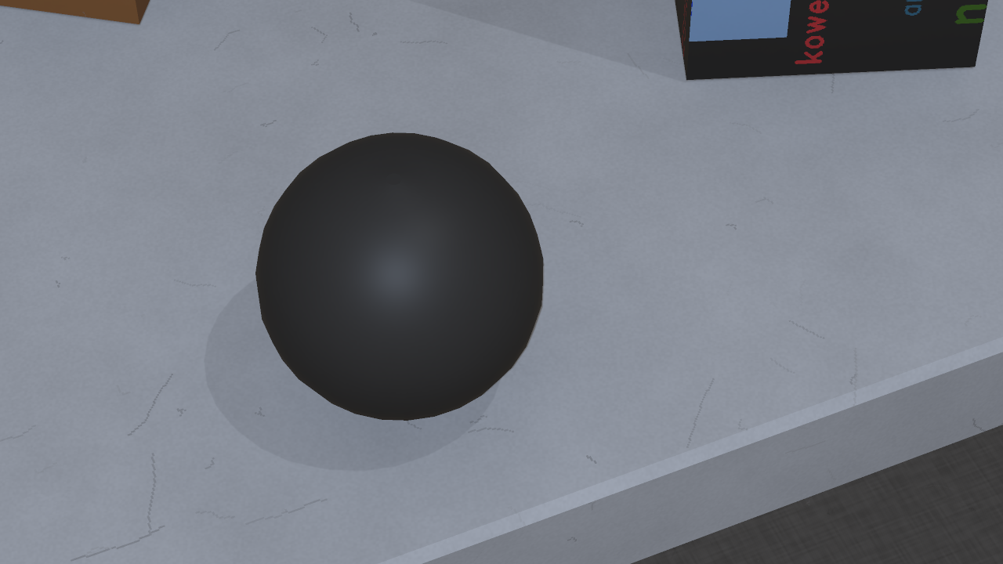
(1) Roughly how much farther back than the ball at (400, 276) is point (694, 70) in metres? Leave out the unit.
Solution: 0.093
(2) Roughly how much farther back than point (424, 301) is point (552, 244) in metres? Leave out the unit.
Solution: 0.065
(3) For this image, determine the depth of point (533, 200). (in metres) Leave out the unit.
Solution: 0.492
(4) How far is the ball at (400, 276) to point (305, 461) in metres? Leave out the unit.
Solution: 0.051
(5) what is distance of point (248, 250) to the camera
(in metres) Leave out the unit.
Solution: 0.484
